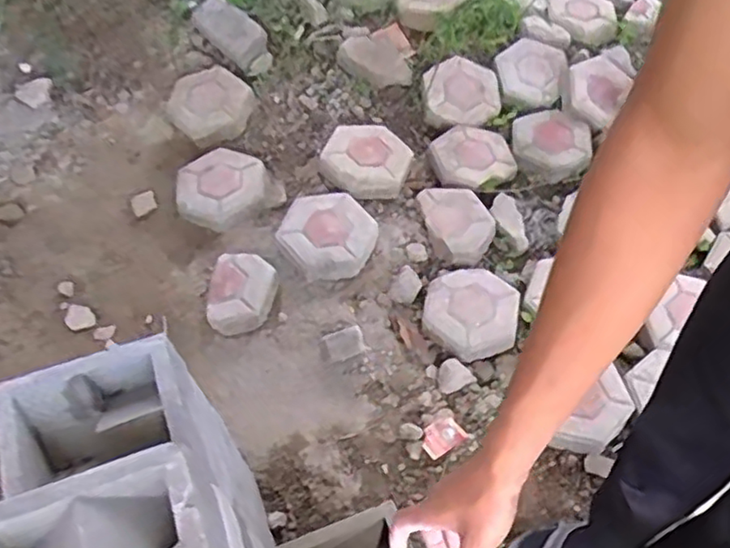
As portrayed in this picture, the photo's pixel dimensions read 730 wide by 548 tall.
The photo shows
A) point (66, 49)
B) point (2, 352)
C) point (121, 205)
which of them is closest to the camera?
point (2, 352)

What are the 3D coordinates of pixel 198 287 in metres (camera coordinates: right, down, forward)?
(-0.361, 0.036, 1.479)

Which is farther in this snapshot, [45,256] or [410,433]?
[45,256]

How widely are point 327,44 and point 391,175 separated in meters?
0.503

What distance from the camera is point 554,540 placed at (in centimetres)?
104.7

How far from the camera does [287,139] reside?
1715mm

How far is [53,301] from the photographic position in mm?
1446

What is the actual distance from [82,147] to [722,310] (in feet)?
4.947

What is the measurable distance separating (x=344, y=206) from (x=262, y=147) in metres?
0.355

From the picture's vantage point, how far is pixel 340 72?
184.0cm

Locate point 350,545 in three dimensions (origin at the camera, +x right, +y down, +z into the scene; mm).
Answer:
(-22, 418, 961)

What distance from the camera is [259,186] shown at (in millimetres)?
1574

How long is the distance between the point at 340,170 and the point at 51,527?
1.110 m

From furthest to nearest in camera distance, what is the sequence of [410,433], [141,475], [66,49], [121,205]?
1. [66,49]
2. [121,205]
3. [410,433]
4. [141,475]

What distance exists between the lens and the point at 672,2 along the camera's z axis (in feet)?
1.118

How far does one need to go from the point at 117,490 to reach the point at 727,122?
0.586 m

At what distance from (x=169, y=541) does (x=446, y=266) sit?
0.966 m

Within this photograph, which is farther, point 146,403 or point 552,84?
point 552,84

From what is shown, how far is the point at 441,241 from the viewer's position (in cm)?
149.0

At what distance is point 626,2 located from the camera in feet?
6.561

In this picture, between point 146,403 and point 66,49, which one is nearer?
point 146,403

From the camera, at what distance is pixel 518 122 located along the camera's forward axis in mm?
1685

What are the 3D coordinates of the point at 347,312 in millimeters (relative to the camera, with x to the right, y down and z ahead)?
(-32, 86, 1394)
